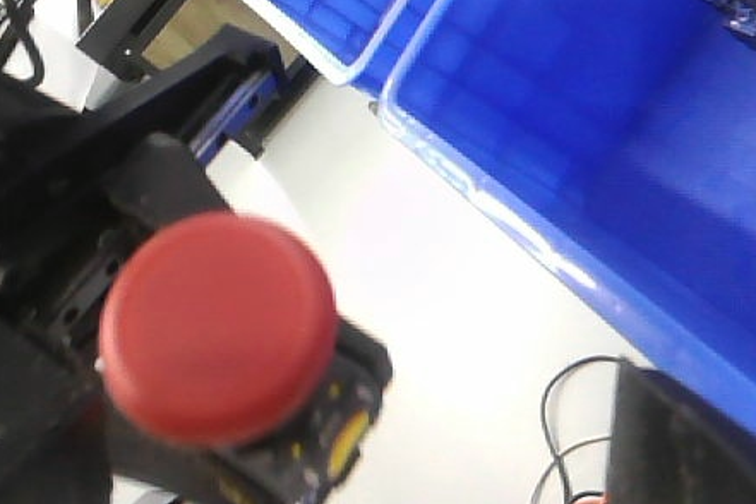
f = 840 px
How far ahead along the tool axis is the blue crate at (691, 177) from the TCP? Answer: Around 37.1 cm.
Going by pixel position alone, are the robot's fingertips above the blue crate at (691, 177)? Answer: No.
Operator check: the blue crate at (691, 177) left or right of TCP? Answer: Right.
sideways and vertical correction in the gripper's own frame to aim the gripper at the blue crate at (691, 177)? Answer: Right: 19.8 cm, down: 8.4 cm.
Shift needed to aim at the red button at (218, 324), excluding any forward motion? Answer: Left: 2.2 cm, up: 0.8 cm.
